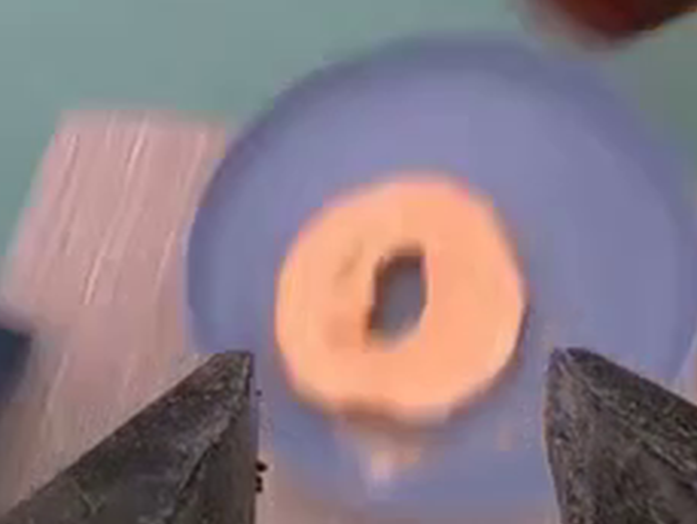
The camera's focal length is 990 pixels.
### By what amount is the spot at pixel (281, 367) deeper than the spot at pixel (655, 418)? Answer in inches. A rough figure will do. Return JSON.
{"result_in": 11}

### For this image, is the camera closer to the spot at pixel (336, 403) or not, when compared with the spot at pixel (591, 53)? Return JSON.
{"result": true}

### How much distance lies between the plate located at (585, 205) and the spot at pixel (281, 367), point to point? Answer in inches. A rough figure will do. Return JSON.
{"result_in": 5}

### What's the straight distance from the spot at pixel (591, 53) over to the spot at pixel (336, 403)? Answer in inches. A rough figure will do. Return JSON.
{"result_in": 8}

